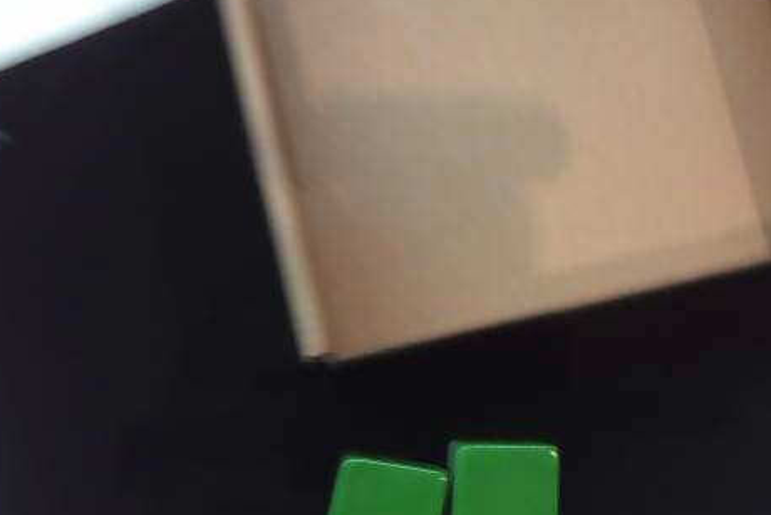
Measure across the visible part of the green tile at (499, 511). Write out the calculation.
Real size ≈ 3.3 cm
Edges: (451, 510), (558, 514)
Apparent size = sqrt((558 - 451)^2 + (514 - 510)^2) = 107 px
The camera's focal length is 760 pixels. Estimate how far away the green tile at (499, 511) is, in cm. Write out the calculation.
Depth = focal length * real size / apparent size = 760 * 3.3 / 107 = 23.4 cm
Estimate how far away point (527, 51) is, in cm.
27.2
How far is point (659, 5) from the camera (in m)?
0.284
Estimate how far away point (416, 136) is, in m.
0.261
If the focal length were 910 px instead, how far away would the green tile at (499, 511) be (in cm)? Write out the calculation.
Depth = focal length * real size / apparent size = 910 * 3.3 / 107 = 28.1 cm
